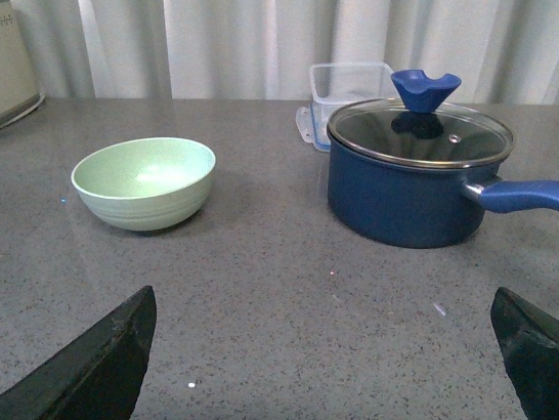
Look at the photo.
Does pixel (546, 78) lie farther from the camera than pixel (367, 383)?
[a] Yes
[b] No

a

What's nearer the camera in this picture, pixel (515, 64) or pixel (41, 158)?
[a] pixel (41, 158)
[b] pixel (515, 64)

a

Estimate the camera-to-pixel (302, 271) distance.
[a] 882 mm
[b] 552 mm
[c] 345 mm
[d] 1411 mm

c

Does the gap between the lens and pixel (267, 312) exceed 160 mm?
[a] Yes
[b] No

a

